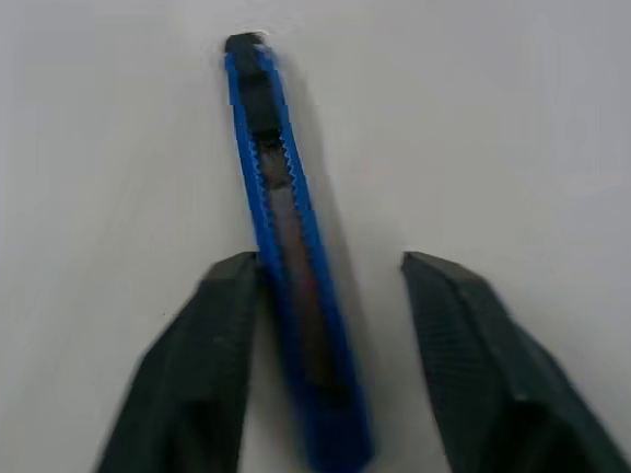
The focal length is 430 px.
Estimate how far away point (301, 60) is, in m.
0.13
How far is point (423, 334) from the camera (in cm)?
9.1
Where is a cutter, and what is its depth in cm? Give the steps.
Location: (288, 261)
Edge pixels: (261, 265), (324, 249)
Size in pixels = sqrt((324 - 261)^2 + (265 - 249)^2) = 65 px
Actual size: about 1.5 cm
Distance = focal length * actual size / size in pixels = 430 * 1.5 / 65 = 9.9 cm
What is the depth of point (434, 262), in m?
0.10
